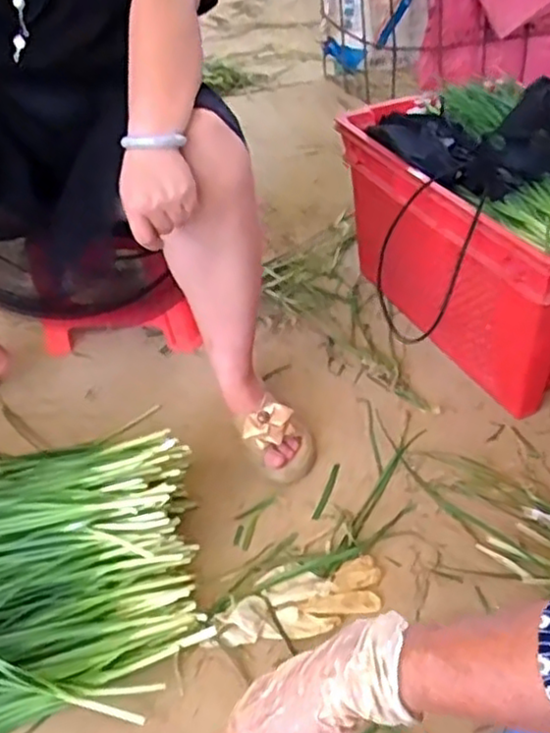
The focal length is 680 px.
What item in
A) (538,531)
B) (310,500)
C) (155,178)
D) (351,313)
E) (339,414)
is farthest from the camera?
(351,313)

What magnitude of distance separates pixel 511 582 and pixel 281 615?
11.65 inches

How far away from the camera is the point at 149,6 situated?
2.758ft

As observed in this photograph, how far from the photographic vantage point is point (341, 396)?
3.842 ft

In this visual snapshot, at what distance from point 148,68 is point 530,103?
567mm

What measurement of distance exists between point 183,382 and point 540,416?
0.614 m

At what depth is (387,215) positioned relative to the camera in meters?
1.233

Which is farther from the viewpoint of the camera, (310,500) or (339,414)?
(339,414)

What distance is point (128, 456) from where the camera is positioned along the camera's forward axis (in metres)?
0.873

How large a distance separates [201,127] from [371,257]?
0.613m

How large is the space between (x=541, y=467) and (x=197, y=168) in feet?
2.122

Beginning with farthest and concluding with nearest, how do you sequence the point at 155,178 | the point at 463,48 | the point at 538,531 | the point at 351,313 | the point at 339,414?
the point at 463,48 → the point at 351,313 → the point at 339,414 → the point at 538,531 → the point at 155,178

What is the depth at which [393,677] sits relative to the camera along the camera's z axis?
0.396 m

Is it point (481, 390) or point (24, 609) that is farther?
point (481, 390)

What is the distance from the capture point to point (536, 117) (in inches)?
40.07

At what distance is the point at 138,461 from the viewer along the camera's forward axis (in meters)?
0.854

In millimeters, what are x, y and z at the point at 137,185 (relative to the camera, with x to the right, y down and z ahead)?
(-145, -196, 771)

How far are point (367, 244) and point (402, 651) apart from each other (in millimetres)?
1061

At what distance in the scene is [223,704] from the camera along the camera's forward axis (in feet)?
2.519

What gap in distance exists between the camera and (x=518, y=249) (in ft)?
2.932

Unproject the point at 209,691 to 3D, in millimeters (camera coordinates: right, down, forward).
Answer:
(-71, 368, 780)

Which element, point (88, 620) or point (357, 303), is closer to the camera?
point (88, 620)

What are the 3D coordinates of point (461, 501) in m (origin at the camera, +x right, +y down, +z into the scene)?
(0.271, 0.196, 0.958)
